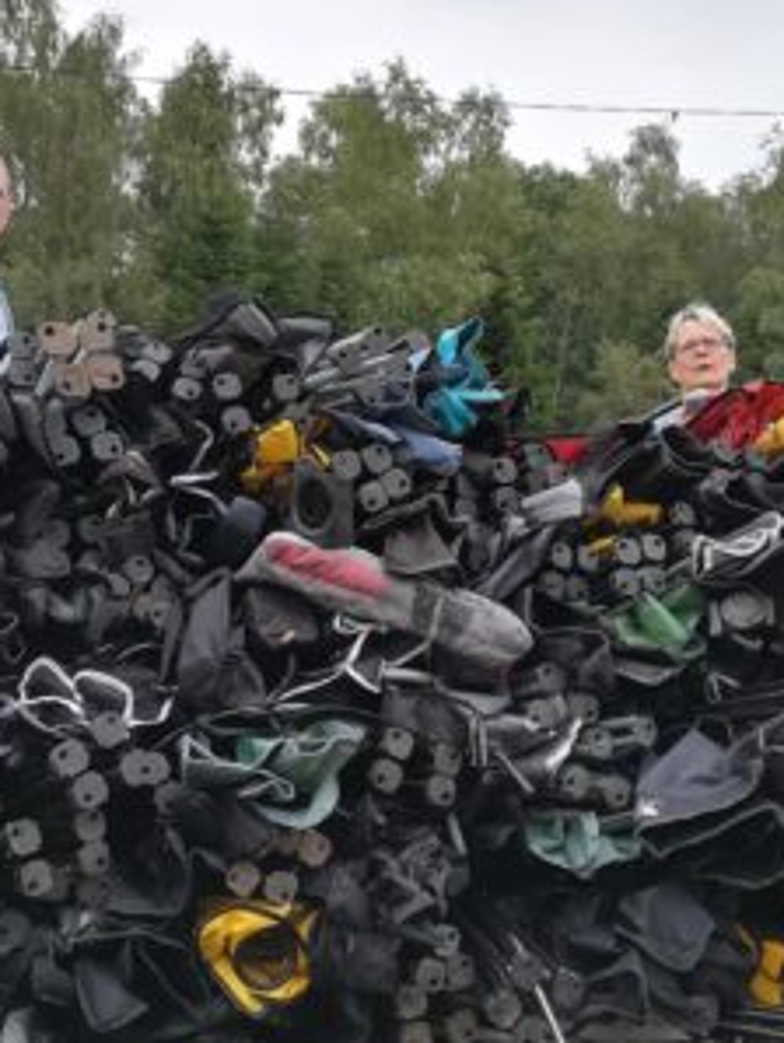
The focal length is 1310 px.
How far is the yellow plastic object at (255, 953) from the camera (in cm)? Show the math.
Edges: (196, 952), (312, 952)
Physical size ≈ 24.7 cm
Size in pixels = 312 - 196 = 116 px
Depth = focal length * physical size / size in pixels = 1310 * 24.7 / 116 = 278.9 cm
